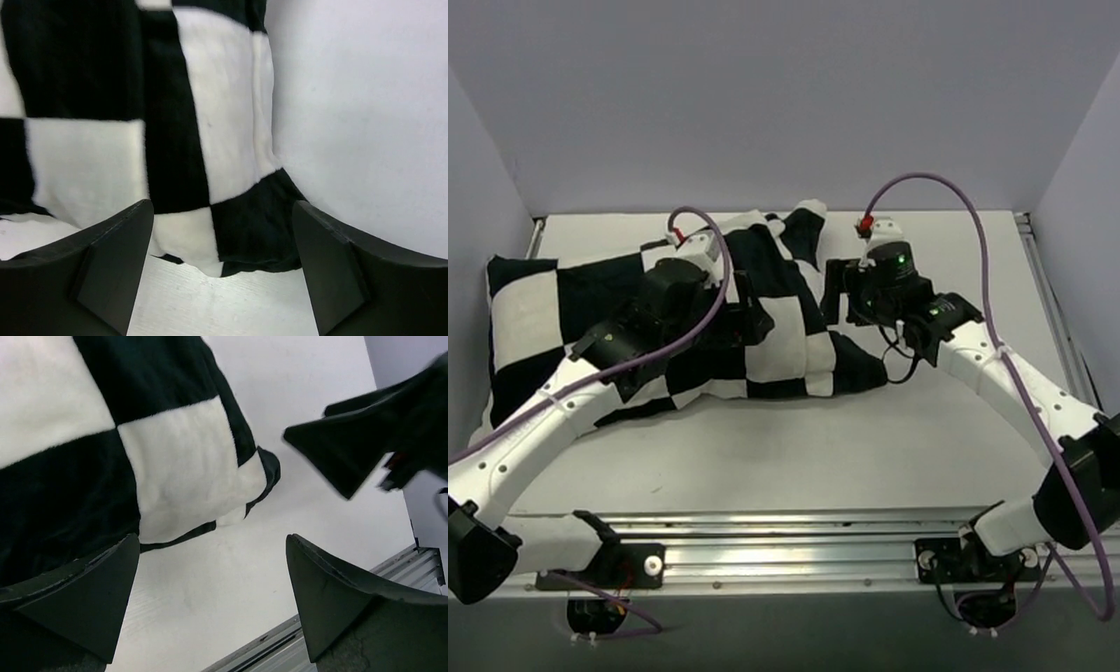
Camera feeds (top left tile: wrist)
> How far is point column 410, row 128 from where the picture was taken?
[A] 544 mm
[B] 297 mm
B
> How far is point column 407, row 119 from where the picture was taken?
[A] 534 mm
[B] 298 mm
B
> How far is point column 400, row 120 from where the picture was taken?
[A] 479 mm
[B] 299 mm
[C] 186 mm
B
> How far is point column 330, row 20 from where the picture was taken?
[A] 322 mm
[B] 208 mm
A
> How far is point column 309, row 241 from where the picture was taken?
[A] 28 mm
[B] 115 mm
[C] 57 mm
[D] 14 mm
B
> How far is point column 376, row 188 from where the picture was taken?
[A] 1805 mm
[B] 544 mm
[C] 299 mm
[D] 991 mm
C
